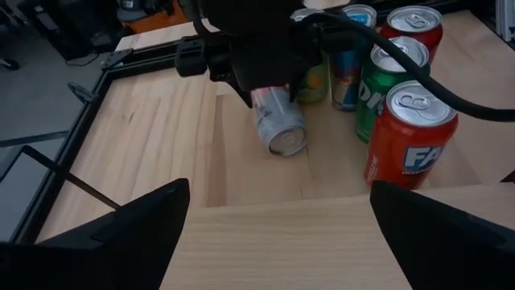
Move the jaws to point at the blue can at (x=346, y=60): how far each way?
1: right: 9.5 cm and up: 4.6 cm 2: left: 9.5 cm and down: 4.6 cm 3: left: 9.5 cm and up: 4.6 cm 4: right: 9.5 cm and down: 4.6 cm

1: right: 9.5 cm and up: 4.6 cm

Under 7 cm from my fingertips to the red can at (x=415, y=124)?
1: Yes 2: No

2: No

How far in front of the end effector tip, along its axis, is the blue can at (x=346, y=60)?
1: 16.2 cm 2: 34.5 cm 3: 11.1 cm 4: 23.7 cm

4: 23.7 cm

